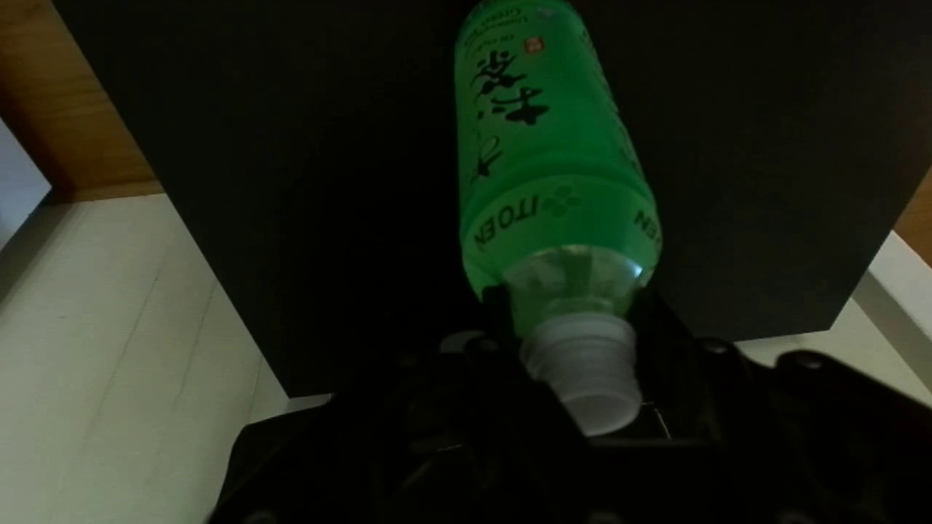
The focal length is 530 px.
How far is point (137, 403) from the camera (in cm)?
57.9
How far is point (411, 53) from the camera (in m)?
0.30
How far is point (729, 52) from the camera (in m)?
0.31
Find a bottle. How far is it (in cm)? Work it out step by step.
Position in the image: (558, 208)
Endpoints: (461, 220), (656, 213)
Span in pixels = √((656 - 461)² + (220 - 213)²) = 195 px
Actual span ≈ 6.1 cm
Distance from the camera = focal length × actual span / span in pixels = 530 × 6.1 / 195 = 16.6 cm
